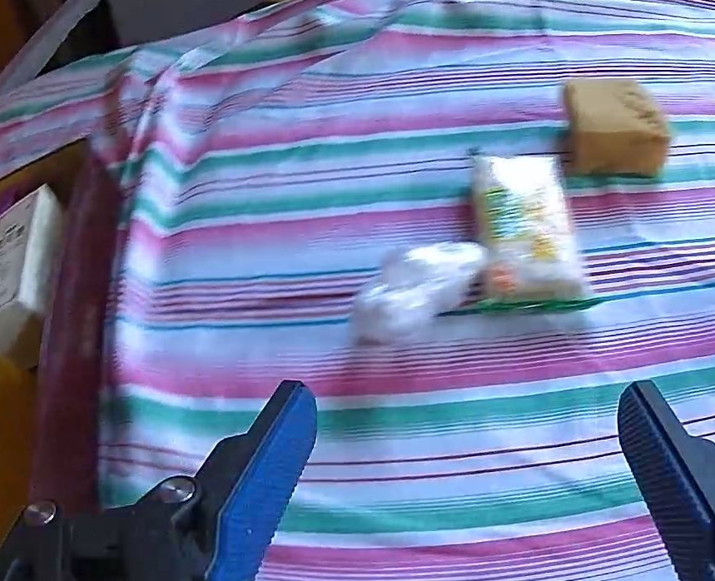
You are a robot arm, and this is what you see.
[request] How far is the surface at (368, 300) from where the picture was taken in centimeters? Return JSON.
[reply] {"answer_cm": 21.6}
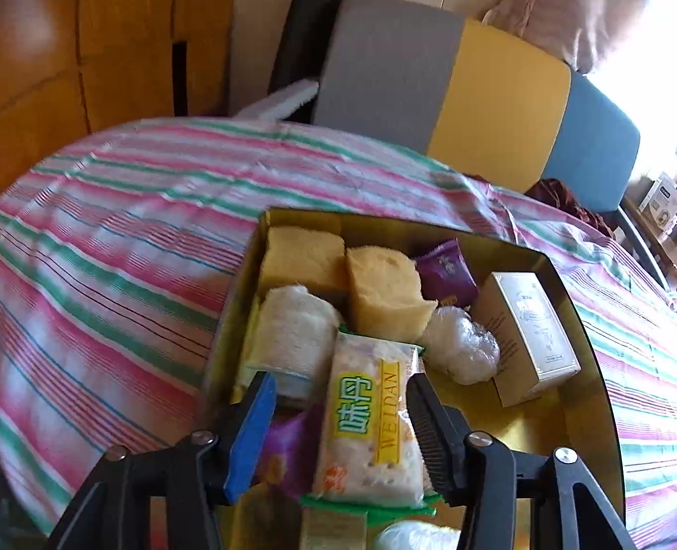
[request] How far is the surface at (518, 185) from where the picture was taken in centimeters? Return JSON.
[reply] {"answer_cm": 82.5}
